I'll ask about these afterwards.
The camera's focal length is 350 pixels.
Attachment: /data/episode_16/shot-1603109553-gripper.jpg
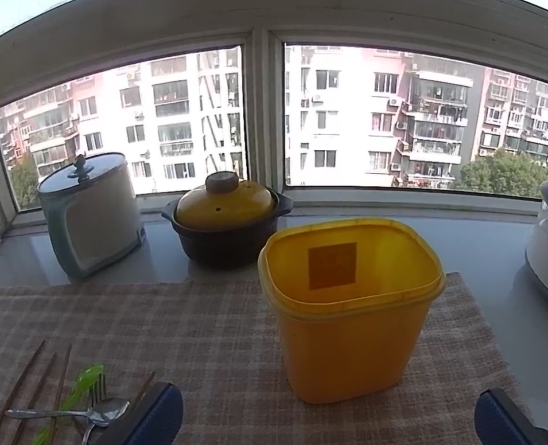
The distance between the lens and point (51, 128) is 0.658 meters.
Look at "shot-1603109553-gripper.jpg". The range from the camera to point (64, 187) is 0.487 meters.
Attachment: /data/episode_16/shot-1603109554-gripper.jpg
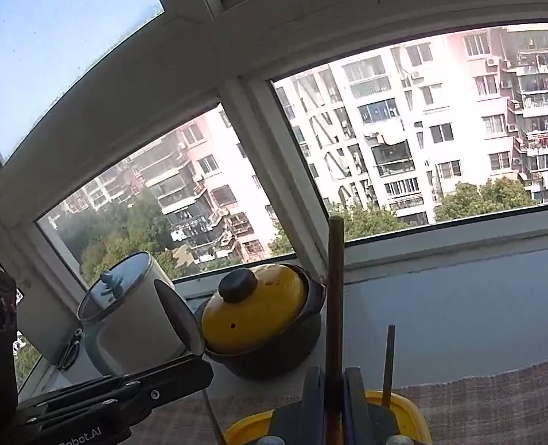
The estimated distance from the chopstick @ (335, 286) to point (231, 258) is 0.560 meters.
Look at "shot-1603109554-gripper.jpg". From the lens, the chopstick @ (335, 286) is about 0.109 meters away.
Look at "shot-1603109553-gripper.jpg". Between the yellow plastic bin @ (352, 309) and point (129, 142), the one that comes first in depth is the yellow plastic bin @ (352, 309).
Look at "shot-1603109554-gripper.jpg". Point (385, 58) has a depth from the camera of 0.401 meters.
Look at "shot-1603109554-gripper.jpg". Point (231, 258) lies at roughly 0.658 meters from the camera.
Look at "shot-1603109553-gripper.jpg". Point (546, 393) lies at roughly 0.269 meters from the camera.
